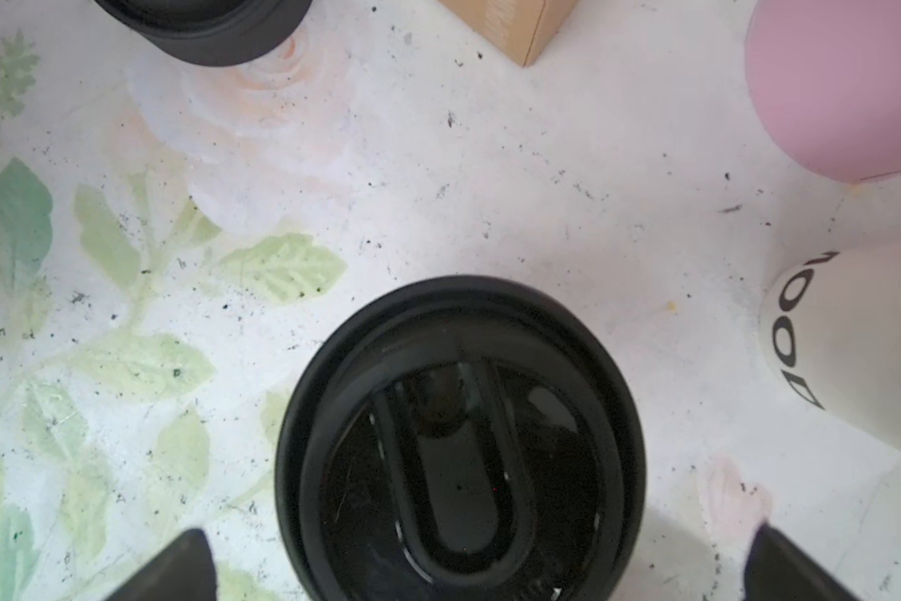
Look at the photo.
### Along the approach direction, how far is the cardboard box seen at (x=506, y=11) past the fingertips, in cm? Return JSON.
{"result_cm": 15.9}

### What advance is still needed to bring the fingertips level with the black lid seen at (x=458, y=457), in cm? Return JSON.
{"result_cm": 2.2}

